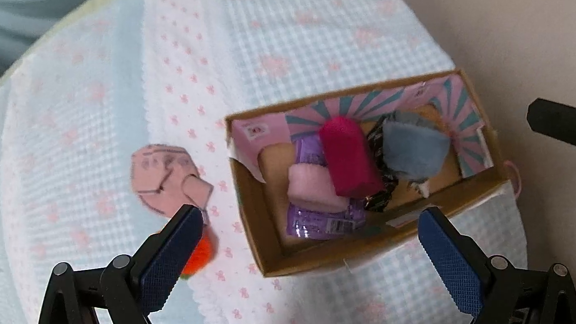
Input: Which side should I shove the grey-blue cloth @ (413, 153) from, left or right, so it slides out of the frame across the closer side edge?
Output: left
Input: Would a gripper nudging the grey-blue cloth @ (413, 153) straight to the image's vertical midline push it right or left?
Output: left
